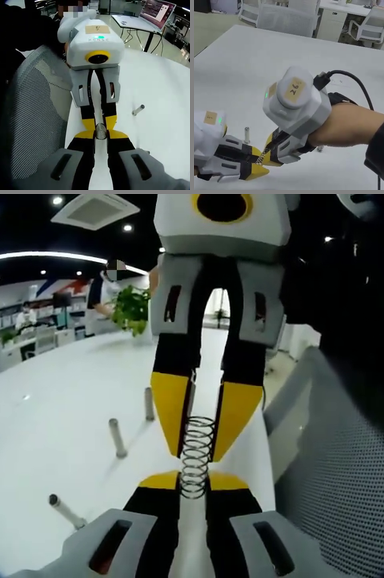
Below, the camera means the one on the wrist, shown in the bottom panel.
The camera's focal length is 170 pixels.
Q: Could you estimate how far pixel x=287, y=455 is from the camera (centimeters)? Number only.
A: 21.7
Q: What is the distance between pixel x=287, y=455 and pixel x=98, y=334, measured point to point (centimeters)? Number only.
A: 166.1
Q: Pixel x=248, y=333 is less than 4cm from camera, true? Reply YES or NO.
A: NO
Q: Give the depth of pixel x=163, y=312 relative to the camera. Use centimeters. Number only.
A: 9.1
